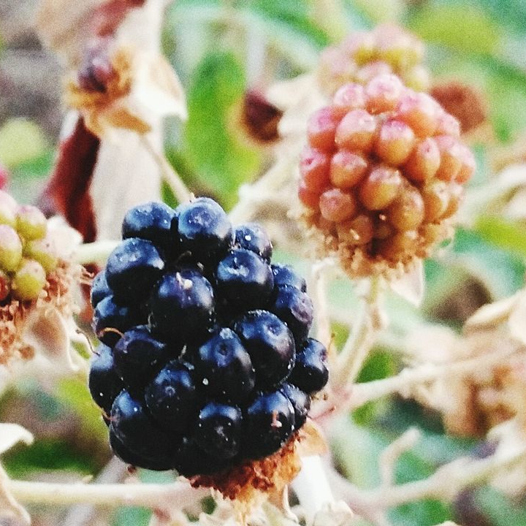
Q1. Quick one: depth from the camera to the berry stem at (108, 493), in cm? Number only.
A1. 10.0

